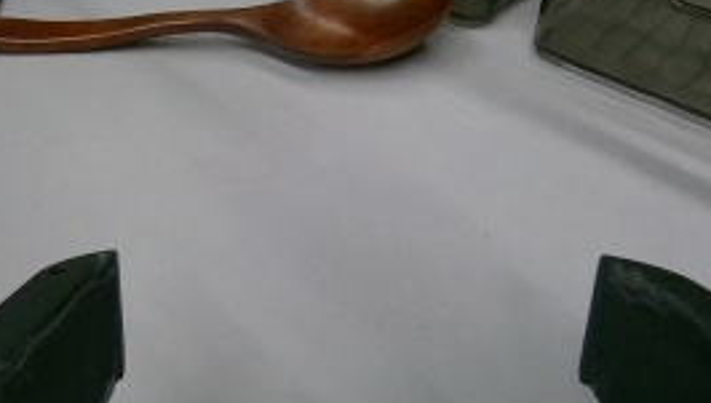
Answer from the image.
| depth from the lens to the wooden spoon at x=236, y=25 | 20.8 cm |
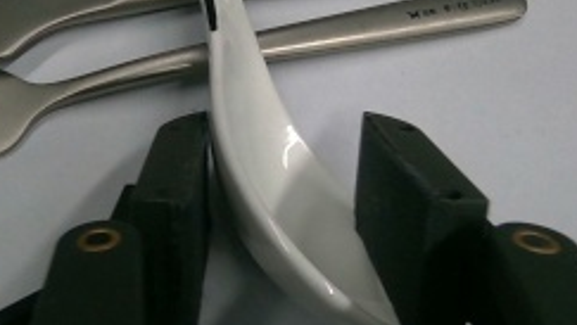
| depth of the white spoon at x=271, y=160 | 9.8 cm |
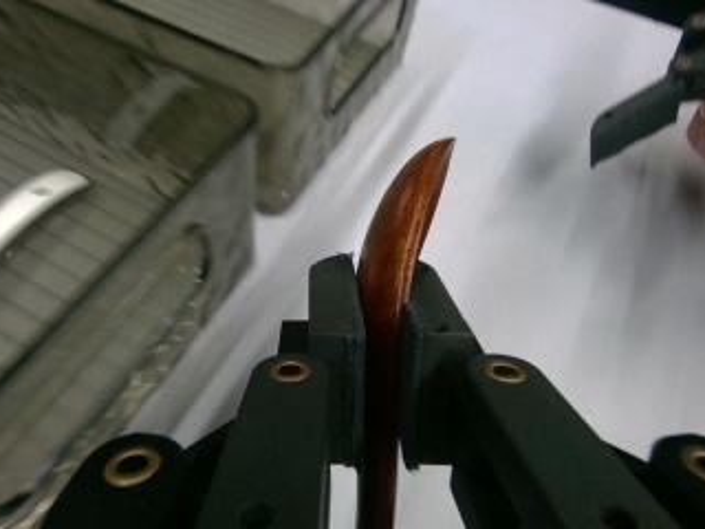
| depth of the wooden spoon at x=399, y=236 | 8.9 cm |
